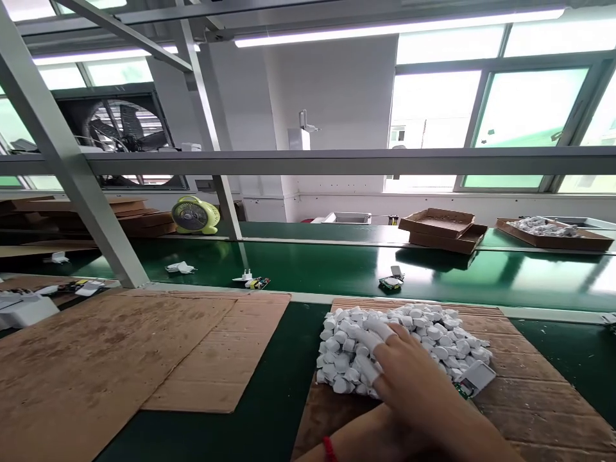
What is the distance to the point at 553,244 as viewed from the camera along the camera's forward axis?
693mm

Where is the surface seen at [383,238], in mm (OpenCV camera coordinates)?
(436, 54, 1098)

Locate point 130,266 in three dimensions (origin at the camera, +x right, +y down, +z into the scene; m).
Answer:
(-0.475, 0.128, 0.641)

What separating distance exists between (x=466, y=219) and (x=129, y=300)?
4.451 ft

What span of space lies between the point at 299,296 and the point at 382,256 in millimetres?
2337

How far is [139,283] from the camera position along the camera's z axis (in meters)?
0.67

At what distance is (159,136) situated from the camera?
2.78 m

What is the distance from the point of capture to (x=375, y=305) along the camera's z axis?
1.528ft

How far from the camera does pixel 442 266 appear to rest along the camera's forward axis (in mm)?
798

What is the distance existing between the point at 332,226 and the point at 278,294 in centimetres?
80.8

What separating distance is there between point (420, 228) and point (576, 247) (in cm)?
66.9

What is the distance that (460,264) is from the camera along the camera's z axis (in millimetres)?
730

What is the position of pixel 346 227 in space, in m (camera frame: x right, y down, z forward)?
(0.235, -0.029, 1.194)

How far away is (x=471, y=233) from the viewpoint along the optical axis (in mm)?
1084

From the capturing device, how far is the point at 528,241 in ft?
2.46

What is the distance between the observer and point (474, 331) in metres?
0.36
